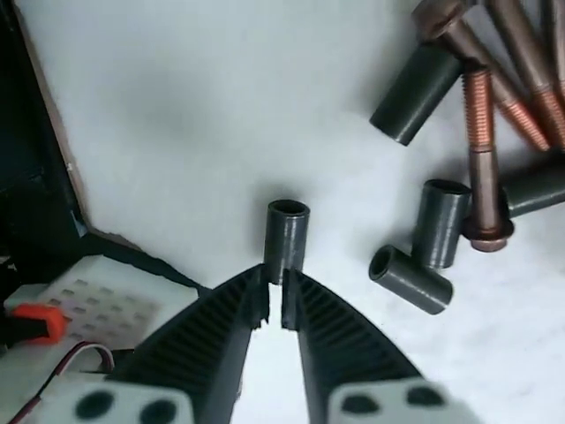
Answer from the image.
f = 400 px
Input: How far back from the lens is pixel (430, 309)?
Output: 177 mm
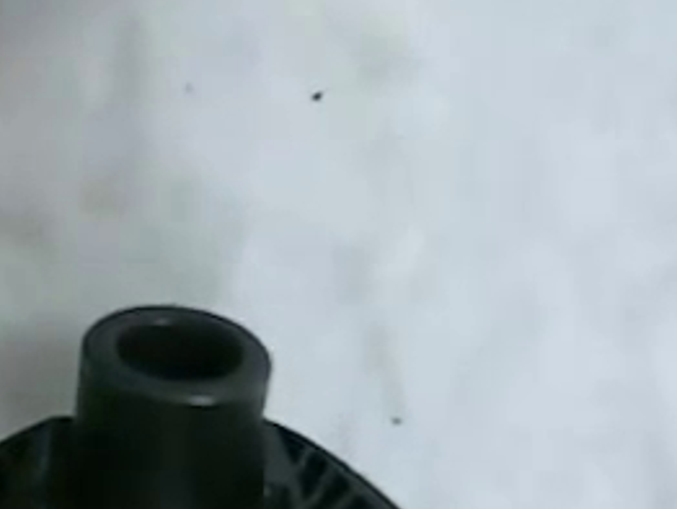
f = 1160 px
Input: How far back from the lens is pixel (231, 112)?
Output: 129 mm
